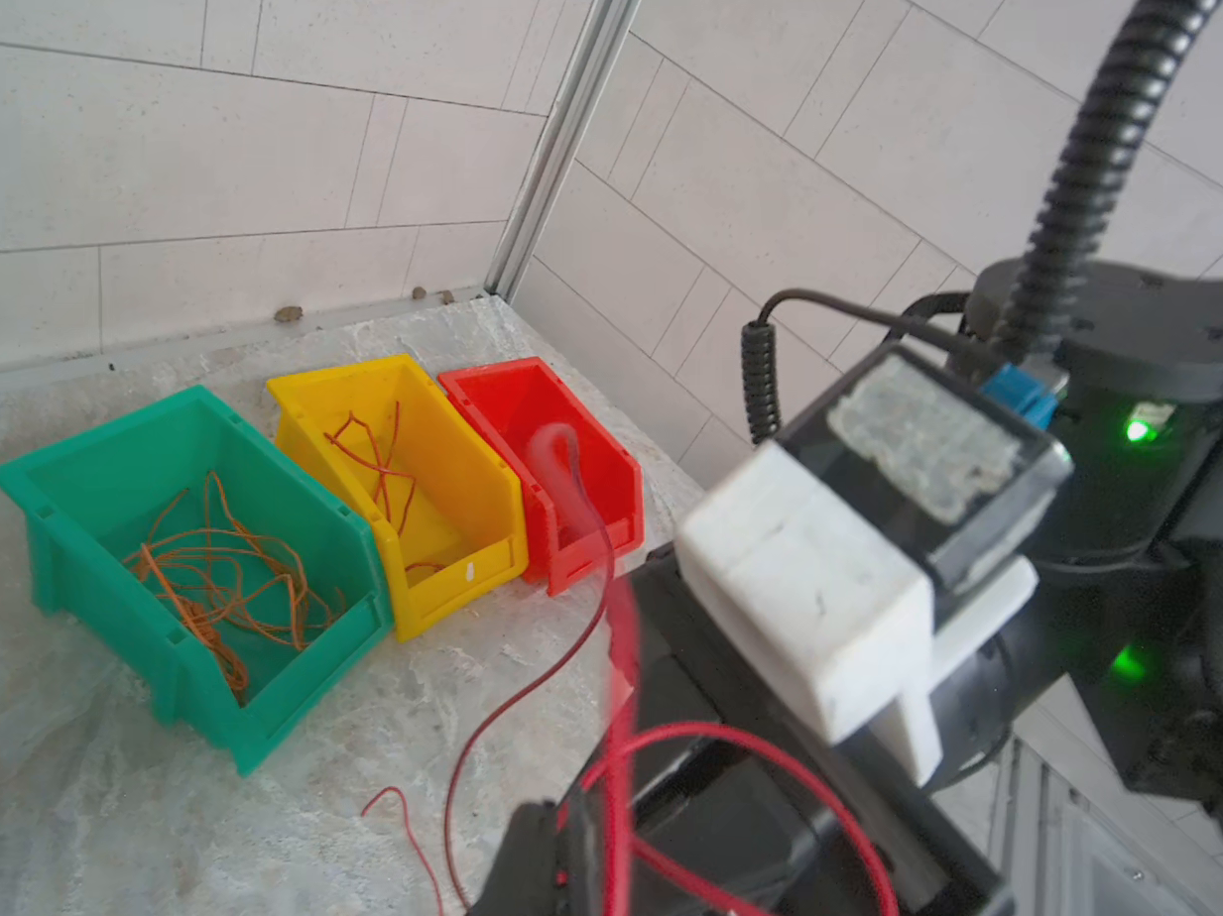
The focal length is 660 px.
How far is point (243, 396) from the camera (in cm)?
51.6
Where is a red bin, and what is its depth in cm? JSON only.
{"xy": [509, 396], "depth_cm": 58.1}
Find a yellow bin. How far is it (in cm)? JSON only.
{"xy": [377, 432], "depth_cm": 52.3}
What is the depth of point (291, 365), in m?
0.56
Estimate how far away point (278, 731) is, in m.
0.34
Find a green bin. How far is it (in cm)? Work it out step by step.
Position in the image: (92, 491)
Opposite edges: (68, 439), (331, 684)
Apparent size = sqrt((331 - 68)^2 + (684 - 439)^2) = 359 px
Actual size: about 18.3 cm
Depth = focal length * actual size / apparent size = 660 * 18.3 / 359 = 33.6 cm
